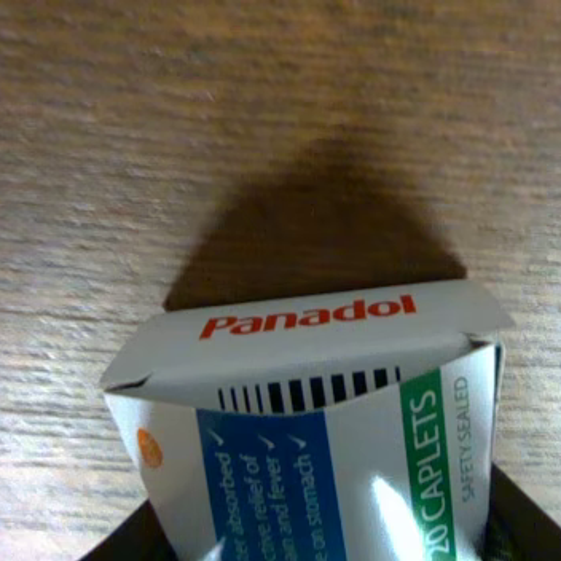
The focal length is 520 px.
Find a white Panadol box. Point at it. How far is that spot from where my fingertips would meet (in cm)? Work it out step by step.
Where the fingertips would meet: at (336, 472), depth ≈ 9.5 cm
White Panadol box: at (302, 405), depth ≈ 5.9 cm
Forward = object depth − fingertip depth = 5.9 − 9.5 = -3.6 cm
Right of the fingertips ≈ -0.4 cm
Down from the fingertips ≈ -2.1 cm
Total distance = √(forward² + right² + down²) = √((-3.6)² + (-0.4)² + (-2.1)²) = 4.2 cm
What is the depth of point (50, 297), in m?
0.086
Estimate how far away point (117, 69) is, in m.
0.071
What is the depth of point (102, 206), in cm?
8.0
